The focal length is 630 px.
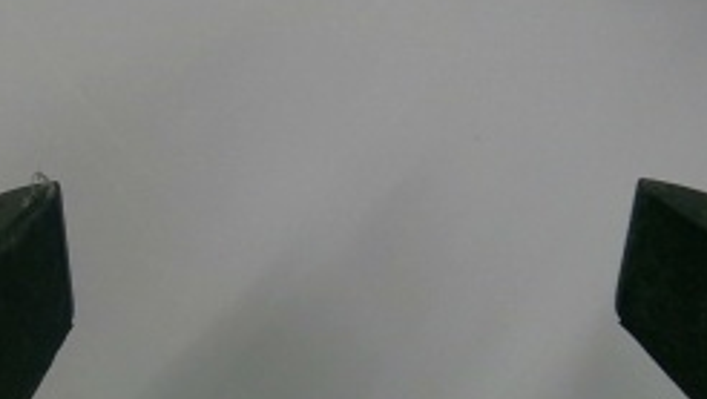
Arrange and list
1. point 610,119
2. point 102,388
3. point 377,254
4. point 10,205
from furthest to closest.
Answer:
point 610,119
point 377,254
point 102,388
point 10,205

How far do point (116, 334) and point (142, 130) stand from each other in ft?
0.19

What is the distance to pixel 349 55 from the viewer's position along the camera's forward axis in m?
0.19

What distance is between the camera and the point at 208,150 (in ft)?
0.56

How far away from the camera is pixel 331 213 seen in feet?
0.54

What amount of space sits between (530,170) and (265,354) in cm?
8.5

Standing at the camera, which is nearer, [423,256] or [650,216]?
[650,216]

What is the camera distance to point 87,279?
0.15 meters

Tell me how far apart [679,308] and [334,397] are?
2.96 inches

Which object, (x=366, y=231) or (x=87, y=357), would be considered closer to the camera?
(x=87, y=357)

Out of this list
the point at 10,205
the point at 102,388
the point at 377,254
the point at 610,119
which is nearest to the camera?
the point at 10,205

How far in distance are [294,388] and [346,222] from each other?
44 mm

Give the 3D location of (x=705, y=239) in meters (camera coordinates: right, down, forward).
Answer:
(0.045, 0.005, 0.086)

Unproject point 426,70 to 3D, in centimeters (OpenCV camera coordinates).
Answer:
(2.1, -3.9, 18.8)

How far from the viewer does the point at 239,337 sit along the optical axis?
14.6 centimetres

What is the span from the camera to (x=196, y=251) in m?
0.15

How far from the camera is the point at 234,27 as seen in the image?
19.2cm

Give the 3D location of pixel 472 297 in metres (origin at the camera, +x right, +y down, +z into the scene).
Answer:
(0.028, 0.023, 0.155)

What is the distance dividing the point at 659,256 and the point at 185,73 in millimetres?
136

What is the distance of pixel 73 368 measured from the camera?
13.8cm

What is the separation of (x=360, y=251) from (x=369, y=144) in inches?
1.26

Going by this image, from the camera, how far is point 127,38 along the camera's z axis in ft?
0.61

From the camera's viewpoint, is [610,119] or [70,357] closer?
[70,357]
